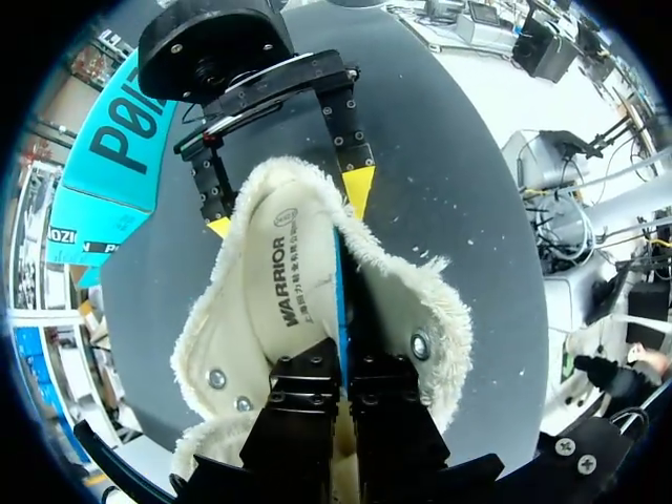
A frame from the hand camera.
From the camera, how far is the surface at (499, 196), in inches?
5.6 inches.

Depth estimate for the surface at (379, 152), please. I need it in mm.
160 millimetres.

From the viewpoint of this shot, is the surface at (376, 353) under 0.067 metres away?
No.

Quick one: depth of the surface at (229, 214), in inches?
5.2 inches.

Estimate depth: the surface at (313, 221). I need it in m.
0.128 metres.

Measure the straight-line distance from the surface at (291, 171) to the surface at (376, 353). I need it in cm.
11.5 centimetres.

